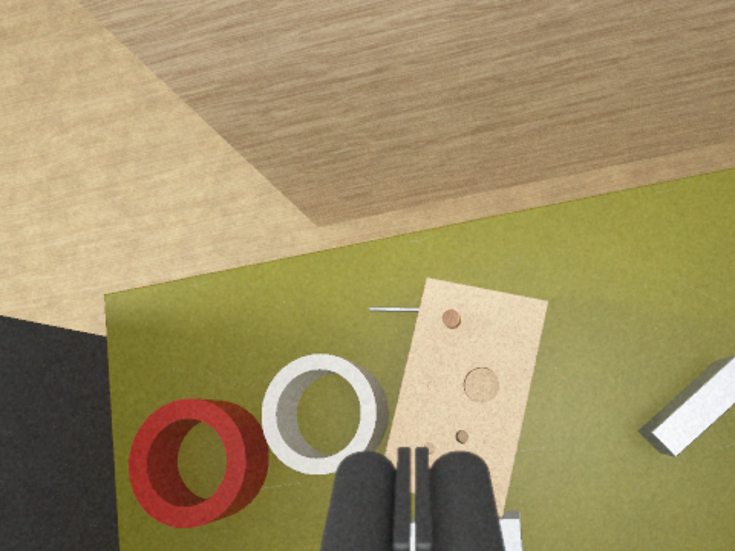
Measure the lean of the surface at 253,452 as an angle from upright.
~0°
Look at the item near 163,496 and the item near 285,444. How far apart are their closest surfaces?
~2.0 cm
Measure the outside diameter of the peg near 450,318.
~1.4 cm
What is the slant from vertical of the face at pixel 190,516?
~90°
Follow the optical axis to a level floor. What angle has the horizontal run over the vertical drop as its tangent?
~20°
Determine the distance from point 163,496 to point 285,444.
~12.3 cm
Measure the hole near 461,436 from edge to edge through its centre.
~1.0 cm
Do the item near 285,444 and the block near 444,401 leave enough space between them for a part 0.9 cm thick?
yes
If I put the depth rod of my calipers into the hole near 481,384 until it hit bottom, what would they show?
~1.2 cm
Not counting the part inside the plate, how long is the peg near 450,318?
~1.1 cm
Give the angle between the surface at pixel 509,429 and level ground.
~0°
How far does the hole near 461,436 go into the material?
~2.0 cm
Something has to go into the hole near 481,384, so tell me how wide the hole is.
~2.8 cm
